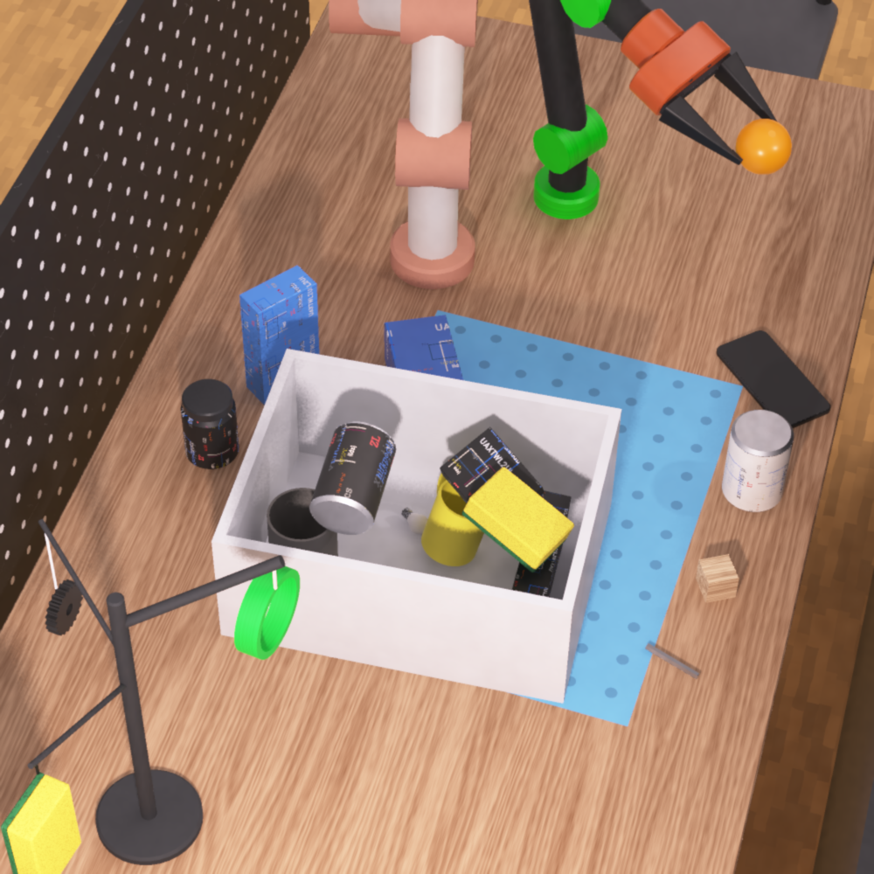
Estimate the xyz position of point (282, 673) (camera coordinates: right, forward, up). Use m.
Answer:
(-0.175, 2.524, -0.267)

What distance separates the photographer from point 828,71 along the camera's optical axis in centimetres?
444.6

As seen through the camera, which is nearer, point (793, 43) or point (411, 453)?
point (411, 453)

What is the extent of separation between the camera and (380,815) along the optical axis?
2402 mm

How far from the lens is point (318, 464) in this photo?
2.73 m

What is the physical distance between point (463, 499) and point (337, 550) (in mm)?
157

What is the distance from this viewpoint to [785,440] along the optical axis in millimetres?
2620

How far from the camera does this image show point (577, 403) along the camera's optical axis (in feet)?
8.44

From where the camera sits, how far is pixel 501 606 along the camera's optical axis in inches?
94.32

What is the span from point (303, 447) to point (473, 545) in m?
0.27

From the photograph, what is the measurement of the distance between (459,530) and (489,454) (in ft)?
0.32

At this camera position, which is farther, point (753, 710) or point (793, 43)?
point (793, 43)

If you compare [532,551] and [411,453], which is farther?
[411,453]

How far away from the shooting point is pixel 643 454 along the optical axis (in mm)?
2749

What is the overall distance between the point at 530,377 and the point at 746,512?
337 mm

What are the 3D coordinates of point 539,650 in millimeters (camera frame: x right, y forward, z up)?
(112, 2439, -234)

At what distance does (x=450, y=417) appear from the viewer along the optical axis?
2.63 meters

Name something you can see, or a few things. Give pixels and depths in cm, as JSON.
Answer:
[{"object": "sponge", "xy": [42, 828], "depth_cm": 203.1}, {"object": "can", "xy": [353, 478], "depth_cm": 247.3}]
